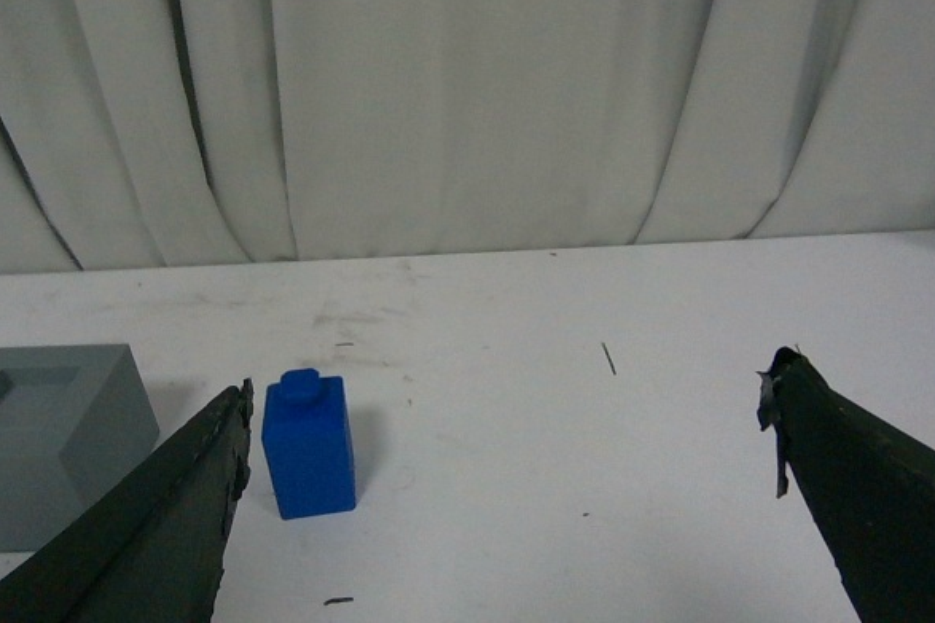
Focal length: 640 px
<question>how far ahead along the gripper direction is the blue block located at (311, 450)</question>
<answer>Still 169 mm.</answer>
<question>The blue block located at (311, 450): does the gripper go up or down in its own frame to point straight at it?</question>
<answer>Move the gripper down.</answer>
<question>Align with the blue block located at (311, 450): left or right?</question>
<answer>Looks like left.</answer>
